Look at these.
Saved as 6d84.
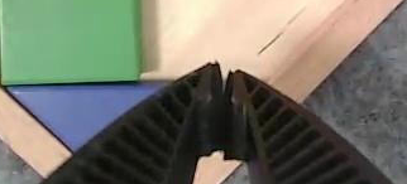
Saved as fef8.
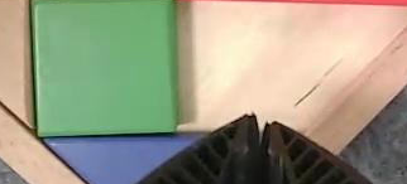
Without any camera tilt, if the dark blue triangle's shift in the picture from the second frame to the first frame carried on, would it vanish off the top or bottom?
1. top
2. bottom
1
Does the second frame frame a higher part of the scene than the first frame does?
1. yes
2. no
1
